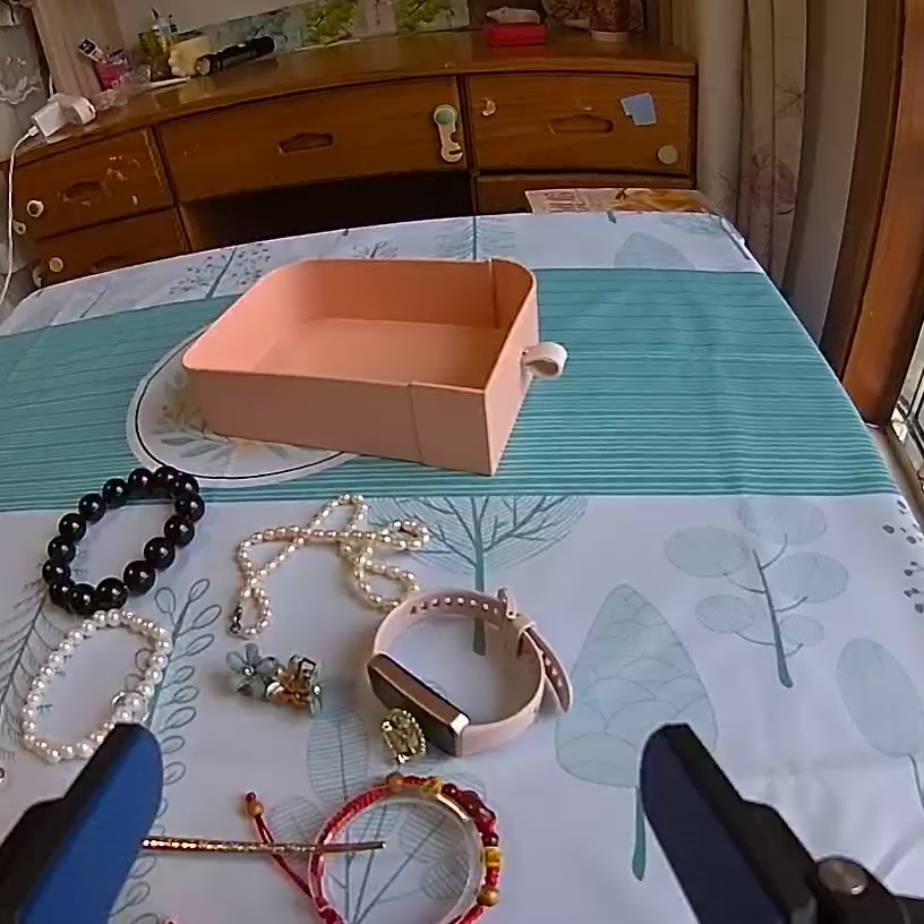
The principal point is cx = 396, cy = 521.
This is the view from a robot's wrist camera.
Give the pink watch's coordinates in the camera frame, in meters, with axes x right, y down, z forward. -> (0.007, 0.061, 0.232)
